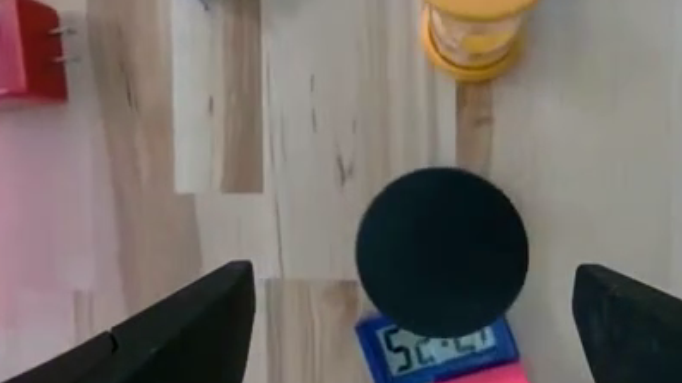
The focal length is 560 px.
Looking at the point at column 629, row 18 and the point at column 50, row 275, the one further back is the point at column 50, row 275.
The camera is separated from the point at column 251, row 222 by 26.2 centimeters.
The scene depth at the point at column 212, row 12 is 26.2 centimeters.
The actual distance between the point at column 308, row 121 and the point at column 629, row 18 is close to 14.3 centimeters.
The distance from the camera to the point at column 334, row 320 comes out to 25.5 centimeters.
